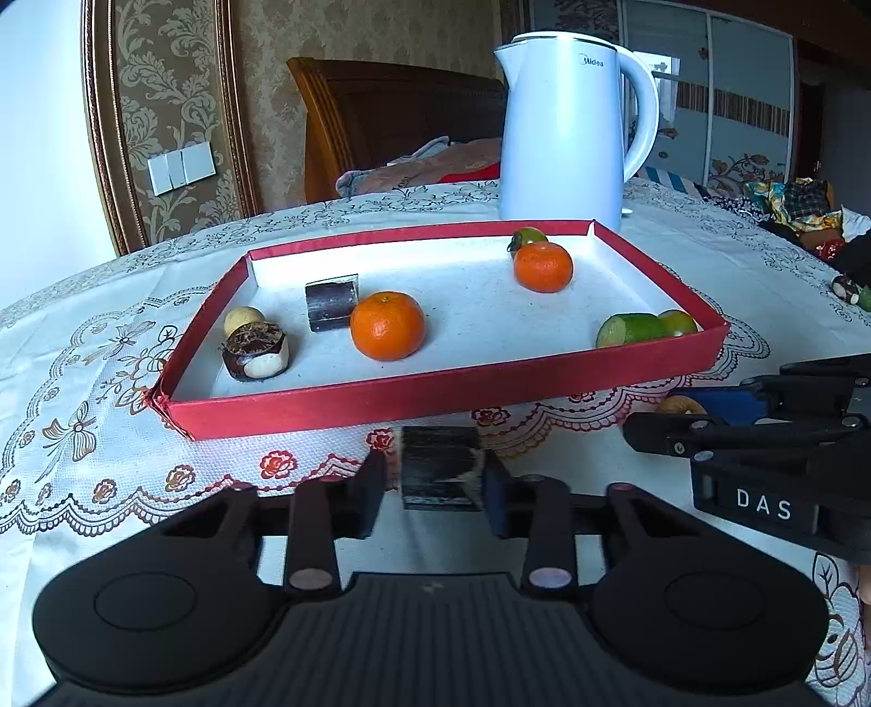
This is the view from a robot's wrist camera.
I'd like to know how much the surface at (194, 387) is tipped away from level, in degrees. 68 degrees
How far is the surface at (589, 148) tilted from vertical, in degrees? 6 degrees
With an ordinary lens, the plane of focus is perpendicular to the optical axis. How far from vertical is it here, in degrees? 35 degrees
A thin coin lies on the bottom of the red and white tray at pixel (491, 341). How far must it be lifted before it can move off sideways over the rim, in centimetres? 3.0 cm
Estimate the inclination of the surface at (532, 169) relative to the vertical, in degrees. 6 degrees
